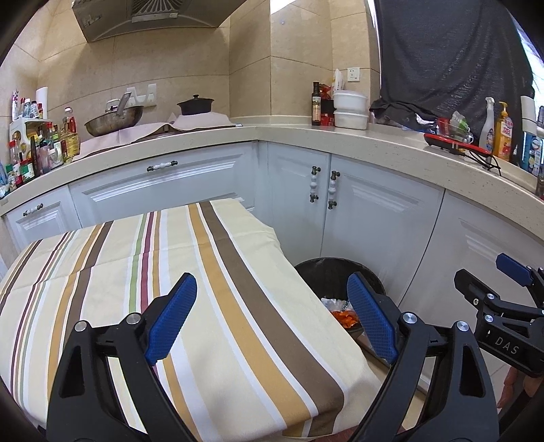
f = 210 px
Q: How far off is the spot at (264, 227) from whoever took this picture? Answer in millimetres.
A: 425 mm
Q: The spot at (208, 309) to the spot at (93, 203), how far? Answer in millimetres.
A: 680 mm
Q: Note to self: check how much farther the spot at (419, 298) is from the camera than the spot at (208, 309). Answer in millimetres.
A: 196 mm
